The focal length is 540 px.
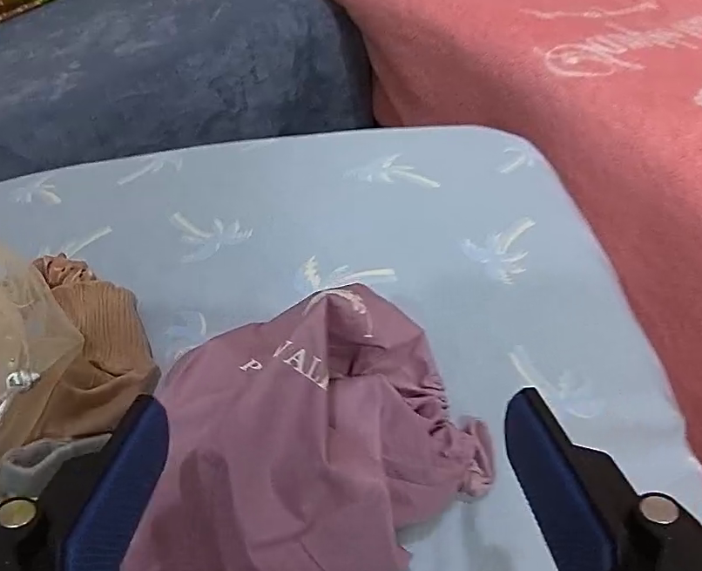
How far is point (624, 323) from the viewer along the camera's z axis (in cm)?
25.8

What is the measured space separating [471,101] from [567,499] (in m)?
0.407

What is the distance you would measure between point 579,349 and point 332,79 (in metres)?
0.478

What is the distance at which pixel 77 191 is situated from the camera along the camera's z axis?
33.8 cm

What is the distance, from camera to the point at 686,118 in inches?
11.71

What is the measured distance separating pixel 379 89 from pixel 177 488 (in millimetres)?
566

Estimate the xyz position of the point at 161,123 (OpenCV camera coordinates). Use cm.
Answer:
(-19.8, -16.9, 52.2)

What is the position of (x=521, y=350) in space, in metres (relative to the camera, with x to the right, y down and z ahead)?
(0.082, 0.032, 0.250)

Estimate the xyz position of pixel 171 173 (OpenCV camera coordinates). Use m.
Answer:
(-0.121, -0.075, 0.344)

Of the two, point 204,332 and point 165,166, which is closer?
point 204,332

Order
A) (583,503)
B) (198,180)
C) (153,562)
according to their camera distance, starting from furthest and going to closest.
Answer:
1. (198,180)
2. (153,562)
3. (583,503)

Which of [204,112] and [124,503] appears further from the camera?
[204,112]

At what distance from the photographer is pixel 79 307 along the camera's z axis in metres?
0.247

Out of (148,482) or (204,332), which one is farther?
(204,332)

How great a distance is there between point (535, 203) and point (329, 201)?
127 millimetres

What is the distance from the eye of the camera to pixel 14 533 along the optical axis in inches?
2.45

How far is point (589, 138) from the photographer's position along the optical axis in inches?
13.11

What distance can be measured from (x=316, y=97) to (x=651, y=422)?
1.717 feet

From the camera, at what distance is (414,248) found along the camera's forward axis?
0.966ft

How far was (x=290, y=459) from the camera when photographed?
0.449ft

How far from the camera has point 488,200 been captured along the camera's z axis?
0.318 metres

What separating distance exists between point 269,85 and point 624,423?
0.505 metres

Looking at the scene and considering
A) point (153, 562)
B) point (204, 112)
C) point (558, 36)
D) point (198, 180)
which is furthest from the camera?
point (204, 112)
